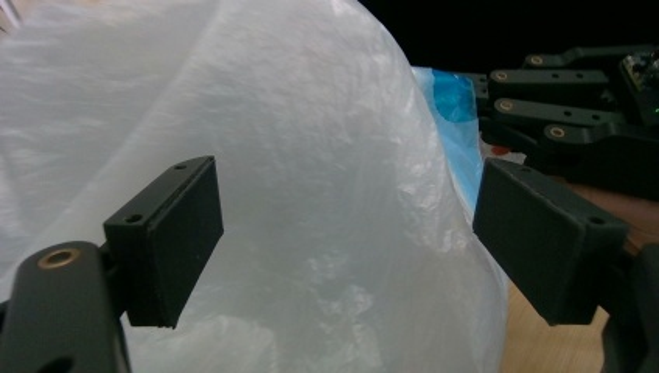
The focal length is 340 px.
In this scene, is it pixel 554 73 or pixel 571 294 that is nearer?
pixel 571 294

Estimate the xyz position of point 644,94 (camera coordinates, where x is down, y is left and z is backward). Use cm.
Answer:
(-3.6, -12.1, -12.9)

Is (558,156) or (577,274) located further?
(558,156)

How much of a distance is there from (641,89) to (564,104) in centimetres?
2.5

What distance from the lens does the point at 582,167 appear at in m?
0.134

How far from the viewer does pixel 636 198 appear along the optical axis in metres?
0.144

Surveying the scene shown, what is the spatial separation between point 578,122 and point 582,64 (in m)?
0.040

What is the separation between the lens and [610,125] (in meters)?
0.123

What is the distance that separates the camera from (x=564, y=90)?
0.478ft

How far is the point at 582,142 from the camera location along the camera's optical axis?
0.124 m

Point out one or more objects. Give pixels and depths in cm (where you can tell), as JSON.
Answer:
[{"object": "bulging white bag", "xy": [311, 156]}, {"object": "blue strip", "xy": [451, 97], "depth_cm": 15.4}]

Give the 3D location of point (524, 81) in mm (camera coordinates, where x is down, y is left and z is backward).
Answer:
(-46, -86, -148)

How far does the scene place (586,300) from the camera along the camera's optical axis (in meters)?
0.077

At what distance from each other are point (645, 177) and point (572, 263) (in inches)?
3.62

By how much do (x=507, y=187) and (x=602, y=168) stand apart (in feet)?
0.219

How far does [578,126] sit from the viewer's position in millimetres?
129

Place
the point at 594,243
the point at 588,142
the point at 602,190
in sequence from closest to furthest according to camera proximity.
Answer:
the point at 594,243
the point at 588,142
the point at 602,190

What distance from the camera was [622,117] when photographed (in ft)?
0.429
